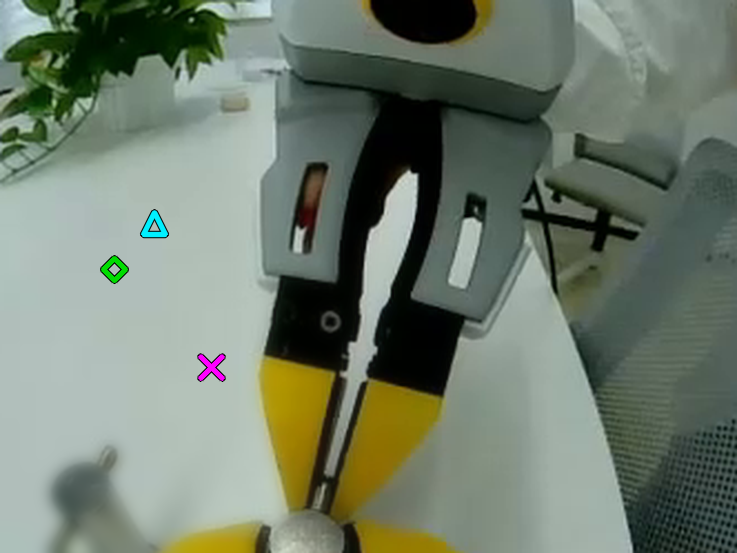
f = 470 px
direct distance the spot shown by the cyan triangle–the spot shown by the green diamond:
8.2 cm.
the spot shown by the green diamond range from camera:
32.2 cm.
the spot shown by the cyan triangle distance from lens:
39.2 cm.
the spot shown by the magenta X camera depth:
24.3 cm.
